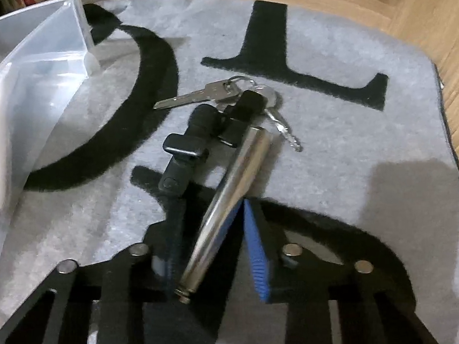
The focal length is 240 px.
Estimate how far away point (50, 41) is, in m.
0.135
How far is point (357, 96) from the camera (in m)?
0.173
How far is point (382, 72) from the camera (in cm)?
18.7
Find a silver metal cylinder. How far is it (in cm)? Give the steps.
Location: (241, 172)
Opposite edges: (208, 207), (231, 219)
Size in pixels = √((231 − 208)² + (219 − 207)²) = 26 px
Actual size ≈ 1.3 cm
Distance from the camera = focal length × actual size ÷ size in pixels = 240 × 1.3 ÷ 26 = 12.0 cm
